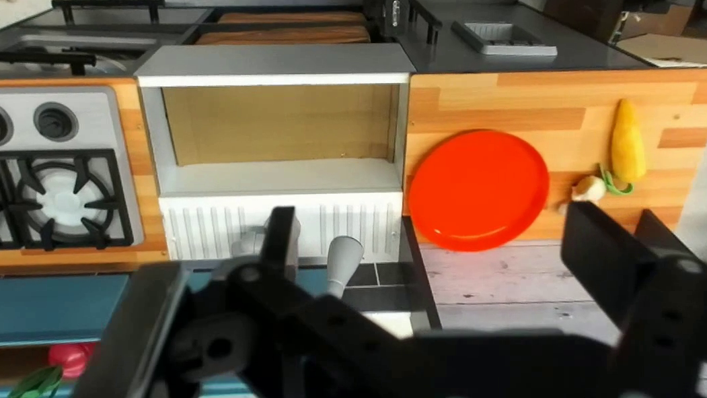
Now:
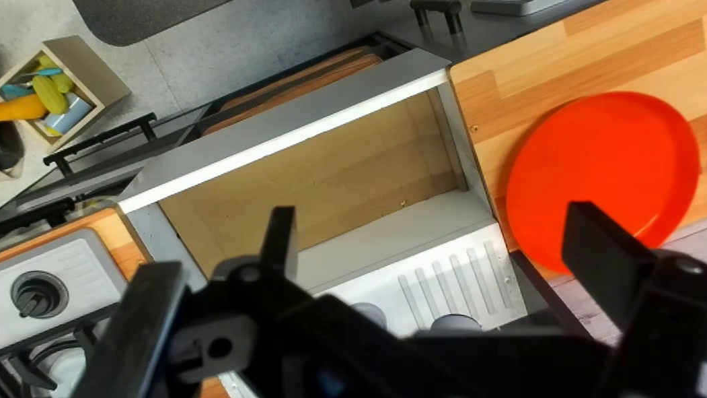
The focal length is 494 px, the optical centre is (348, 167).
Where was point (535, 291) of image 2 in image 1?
[408, 248]
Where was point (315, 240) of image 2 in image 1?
[269, 157]
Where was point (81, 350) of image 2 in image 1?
[74, 174]
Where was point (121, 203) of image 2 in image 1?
[140, 78]
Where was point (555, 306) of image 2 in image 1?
[417, 263]
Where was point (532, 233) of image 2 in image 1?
[422, 208]
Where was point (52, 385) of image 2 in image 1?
[42, 190]
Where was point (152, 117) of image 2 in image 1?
[161, 2]
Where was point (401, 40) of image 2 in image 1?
[390, 27]
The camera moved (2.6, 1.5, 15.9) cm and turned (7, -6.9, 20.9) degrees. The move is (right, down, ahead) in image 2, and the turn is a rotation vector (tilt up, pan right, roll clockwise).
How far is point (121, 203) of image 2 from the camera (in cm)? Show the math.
In image 1: (140, 78)
Lens distortion: small
Corrected for the turn = (140, 78) rotated by (-7, 6.9, -20.9) degrees = (200, 206)
Shift in x = 200 - 121 = 79 px
Pixels from centre = 200 - 348 = -148 px
Depth = (focal length * move right - pixels from centre * move ahead) / shift = (494 * 2.6 - (-148) * 15.9) / 79 = (1284.4 - (-2353.2)) / 79 = 3637.6 / 79 = 46.0 cm
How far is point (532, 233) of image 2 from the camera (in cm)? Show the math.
In image 1: (422, 208)
Lens distortion: small
Corrected for the turn = (422, 208) rotated by (-7, 6.9, -20.9) degrees = (506, 229)
Shift in x = 506 - 532 = -26 px
Pixels from centre = 506 - 348 = 158 px
Depth = (focal length * move right - pixels from centre * move ahead) / shift = (494 * 2.6 - 158 * 15.9) / (-26) = (1284.4 - 2512.2) / (-26) = -1227.8 / (-26) = 47.2 cm
